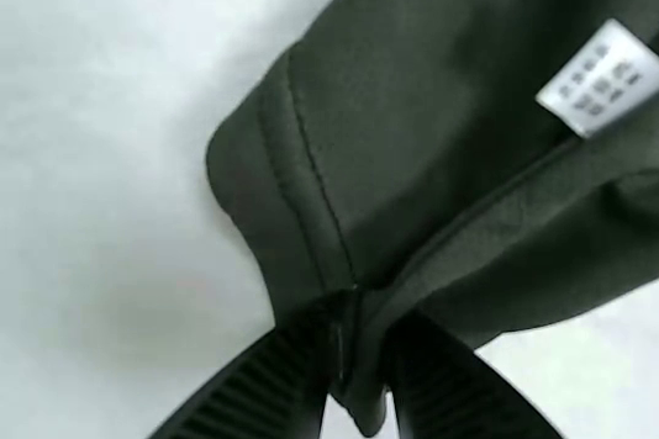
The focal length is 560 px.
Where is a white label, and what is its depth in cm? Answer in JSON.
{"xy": [605, 74], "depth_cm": 10.1}
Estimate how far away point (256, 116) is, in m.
0.104
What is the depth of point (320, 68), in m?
0.099
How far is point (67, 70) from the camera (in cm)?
10.6
